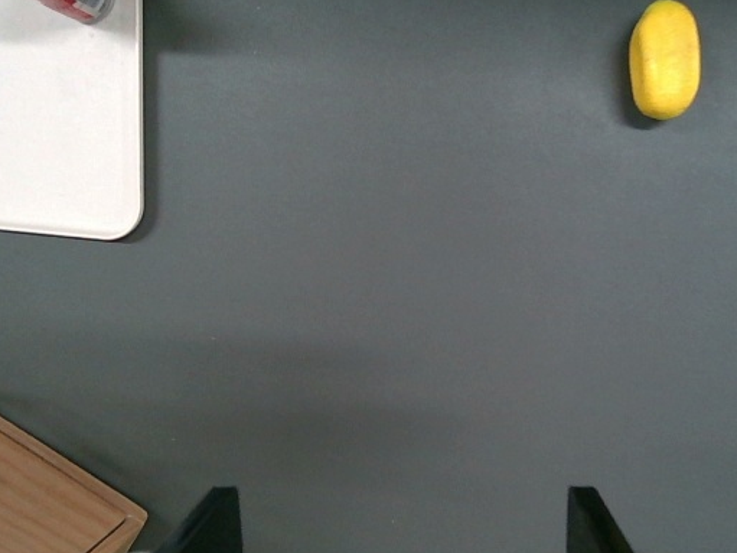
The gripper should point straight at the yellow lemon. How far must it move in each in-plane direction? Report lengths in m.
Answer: Right by 0.177m; up by 0.215m
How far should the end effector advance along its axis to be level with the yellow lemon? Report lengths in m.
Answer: Around 0.278m
